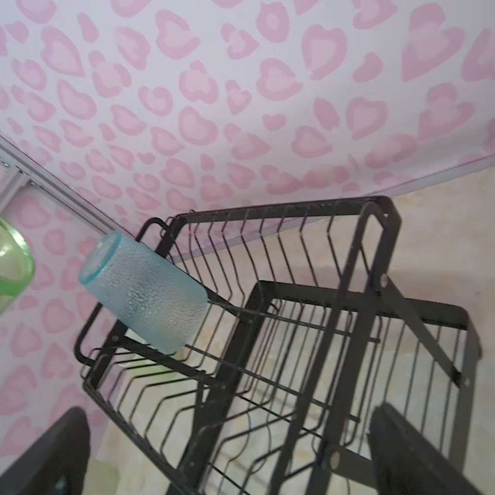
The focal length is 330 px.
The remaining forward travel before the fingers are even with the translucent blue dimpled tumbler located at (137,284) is 19.9 centimetres.
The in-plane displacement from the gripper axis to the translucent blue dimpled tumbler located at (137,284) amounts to 8.0 centimetres to the left and 9.1 centimetres down.
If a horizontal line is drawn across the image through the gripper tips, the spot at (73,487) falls below it.
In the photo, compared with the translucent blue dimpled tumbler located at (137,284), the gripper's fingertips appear lower.
